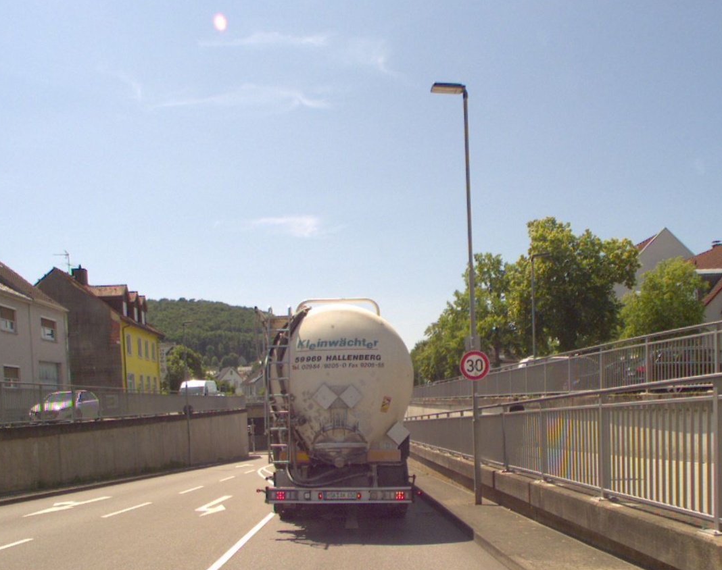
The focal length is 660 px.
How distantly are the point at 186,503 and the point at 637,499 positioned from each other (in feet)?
38.6

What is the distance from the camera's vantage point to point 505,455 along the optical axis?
40.5 feet

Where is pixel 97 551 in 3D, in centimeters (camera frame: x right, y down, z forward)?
(-365, 358, 842)

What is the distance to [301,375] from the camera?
10.2m

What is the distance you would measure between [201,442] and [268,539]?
33413mm

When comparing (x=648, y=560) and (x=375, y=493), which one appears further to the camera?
(x=375, y=493)

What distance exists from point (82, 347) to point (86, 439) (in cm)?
3040

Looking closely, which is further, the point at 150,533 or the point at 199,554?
the point at 150,533

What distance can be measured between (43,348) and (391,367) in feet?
107

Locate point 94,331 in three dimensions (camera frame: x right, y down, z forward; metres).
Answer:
(-20.95, 3.70, 51.57)

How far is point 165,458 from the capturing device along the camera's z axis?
32787 mm

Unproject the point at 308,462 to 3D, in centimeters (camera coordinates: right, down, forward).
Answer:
(-87, 288, 1049)

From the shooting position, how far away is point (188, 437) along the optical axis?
37.8 meters

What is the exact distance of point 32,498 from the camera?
54.8 feet

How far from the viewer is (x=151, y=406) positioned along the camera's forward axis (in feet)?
104

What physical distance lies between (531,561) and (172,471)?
90.5 ft

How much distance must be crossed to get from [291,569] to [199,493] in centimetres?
1215

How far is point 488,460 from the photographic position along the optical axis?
13635 millimetres

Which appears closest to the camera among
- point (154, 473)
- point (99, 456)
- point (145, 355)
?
point (99, 456)

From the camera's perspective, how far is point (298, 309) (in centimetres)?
1116

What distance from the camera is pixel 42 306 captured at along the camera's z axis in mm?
37899

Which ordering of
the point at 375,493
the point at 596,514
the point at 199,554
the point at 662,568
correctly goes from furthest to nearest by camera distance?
1. the point at 375,493
2. the point at 199,554
3. the point at 596,514
4. the point at 662,568
